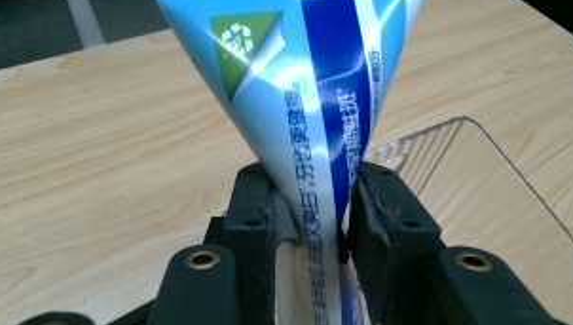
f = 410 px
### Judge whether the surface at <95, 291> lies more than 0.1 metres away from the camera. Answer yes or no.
Yes.

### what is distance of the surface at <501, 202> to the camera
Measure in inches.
6.5 inches.

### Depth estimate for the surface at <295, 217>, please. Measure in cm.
9.0 centimetres.

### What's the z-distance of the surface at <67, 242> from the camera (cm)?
23.2 centimetres.

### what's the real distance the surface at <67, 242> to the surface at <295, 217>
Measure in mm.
194 millimetres.

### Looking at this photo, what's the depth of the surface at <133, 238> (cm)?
23.8 centimetres.

